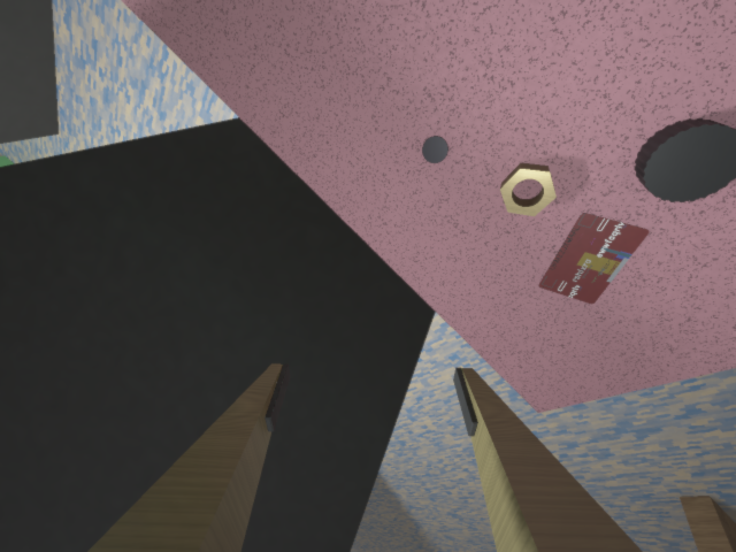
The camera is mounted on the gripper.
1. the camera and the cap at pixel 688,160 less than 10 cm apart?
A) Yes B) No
B)
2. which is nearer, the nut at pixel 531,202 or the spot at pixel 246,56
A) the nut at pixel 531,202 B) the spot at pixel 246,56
A)
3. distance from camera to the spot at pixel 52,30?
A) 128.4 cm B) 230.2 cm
A)
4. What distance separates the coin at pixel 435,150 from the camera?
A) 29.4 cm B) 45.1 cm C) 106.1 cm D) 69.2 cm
A)
